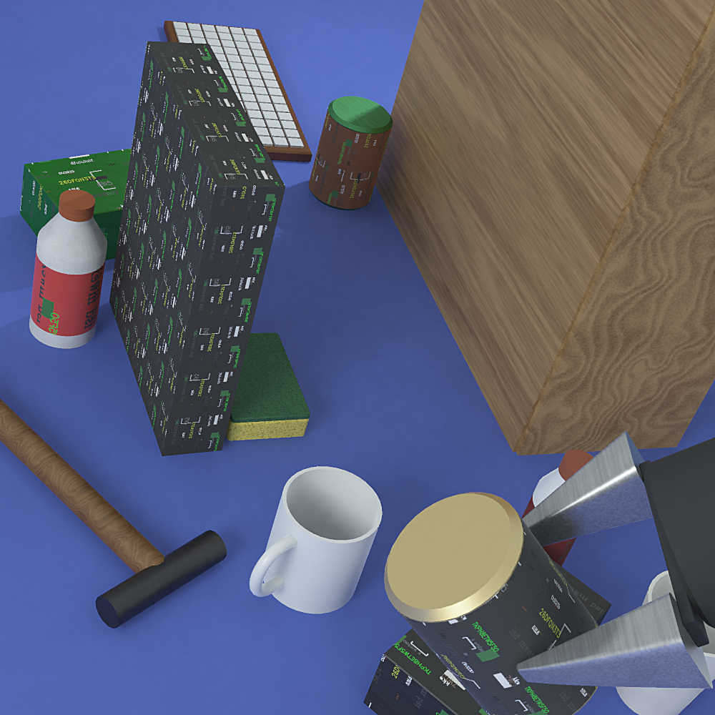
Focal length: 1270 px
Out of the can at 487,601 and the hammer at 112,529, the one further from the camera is the hammer.
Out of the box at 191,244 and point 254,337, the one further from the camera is point 254,337.
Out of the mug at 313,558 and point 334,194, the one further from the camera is point 334,194.
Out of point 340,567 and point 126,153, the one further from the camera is point 126,153.
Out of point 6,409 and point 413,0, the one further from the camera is point 413,0.
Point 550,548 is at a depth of 1.05 meters.
